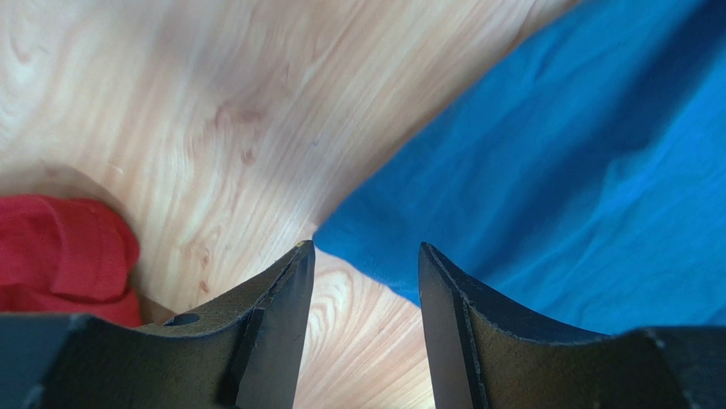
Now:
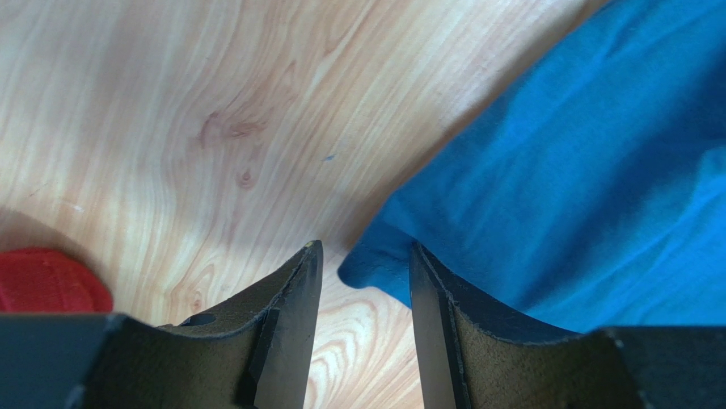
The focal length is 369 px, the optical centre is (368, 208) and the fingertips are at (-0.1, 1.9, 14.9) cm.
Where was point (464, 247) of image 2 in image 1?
[421, 231]
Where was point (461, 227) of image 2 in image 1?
[417, 214]
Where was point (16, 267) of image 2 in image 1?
[72, 210]
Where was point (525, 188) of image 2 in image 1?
[471, 185]
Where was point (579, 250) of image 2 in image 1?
[514, 240]
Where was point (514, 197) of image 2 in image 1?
[462, 192]
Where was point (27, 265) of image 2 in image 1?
[79, 211]
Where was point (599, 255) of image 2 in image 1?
[530, 245]
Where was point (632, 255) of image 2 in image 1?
[557, 247]
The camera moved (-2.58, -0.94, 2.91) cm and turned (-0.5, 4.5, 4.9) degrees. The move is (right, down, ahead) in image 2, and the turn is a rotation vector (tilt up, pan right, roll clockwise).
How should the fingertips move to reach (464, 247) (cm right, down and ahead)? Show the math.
Match in image 1: (421, 231)
Lens distortion: small
Corrected for the turn = (421, 231) rotated by (0.5, -4.5, -4.9) degrees = (393, 224)
Parallax in x = 393 - 464 = -71 px
Pixels from centre = 393 - 368 = 25 px
Depth = (focal length * move right - pixels from centre * move ahead) / parallax = (369 * (-2.58) - 25 * 2.91) / (-71) = (-952.02 - 72.75) / (-71) = -1024.77 / (-71) = 14.4 cm
Right of the camera = (x - centre x) * depth / focal length = (464 - 368) * 14.4 / 369 = 3.7 cm
Down from the camera = (y - centre y) * depth / focal length = (247 - 208) * 14.4 / 369 = 1.5 cm
Offset = (right, down, depth) - fingertips = (3.7, 1.5, 14.4) - (-0.1, 1.9, 14.9) = (3.8, -0.4, -0.5) cm
Would closing now pinch that exact spot? maybe
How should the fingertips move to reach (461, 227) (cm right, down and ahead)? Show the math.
Match in image 1: (417, 214)
Lens distortion: small
Corrected for the turn = (417, 214) rotated by (0.5, -4.5, -4.9) degrees = (388, 208)
Parallax in x = 388 - 461 = -73 px
Pixels from centre = 388 - 368 = 20 px
Depth = (focal length * move right - pixels from centre * move ahead) / parallax = (369 * (-2.58) - 20 * 2.91) / (-73) = (-952.02 - 58.2) / (-73) = -1010.22 / (-73) = 13.8 cm
Right of the camera = (x - centre x) * depth / focal length = (461 - 368) * 13.8 / 369 = 3.5 cm
Down from the camera = (y - centre y) * depth / focal length = (227 - 208) * 13.8 / 369 = 0.7 cm
Offset = (right, down, depth) - fingertips = (3.5, 0.7, 13.8) - (-0.1, 1.9, 14.9) = (3.6, -1.2, -1.1) cm
Would closing now pinch that exact spot? maybe
